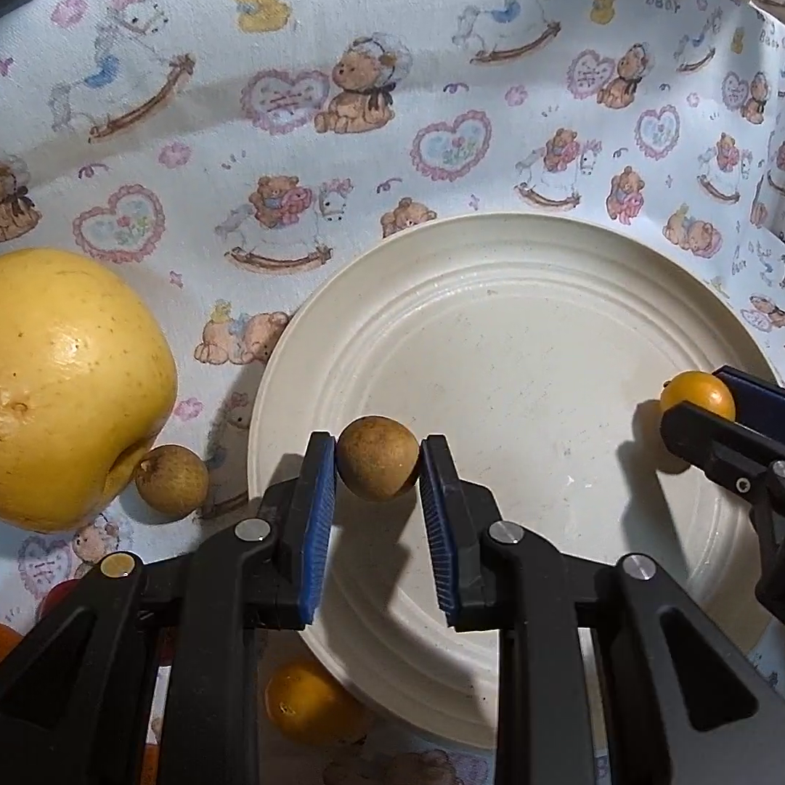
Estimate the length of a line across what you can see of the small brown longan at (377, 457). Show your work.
Actual size ≈ 2.3 cm
Edges: (377, 415), (377, 501)
Size in pixels = 501 − 415 = 86 px
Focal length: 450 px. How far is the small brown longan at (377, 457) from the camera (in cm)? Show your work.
Depth = focal length × actual size ÷ size in pixels = 450 × 2.3 ÷ 86 = 12.0 cm
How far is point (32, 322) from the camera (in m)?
0.08
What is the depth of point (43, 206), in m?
0.12
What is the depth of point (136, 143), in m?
0.12
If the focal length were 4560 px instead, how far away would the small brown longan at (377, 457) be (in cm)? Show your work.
Depth = focal length × actual size ÷ size in pixels = 4560 × 2.3 ÷ 86 = 122.0 cm
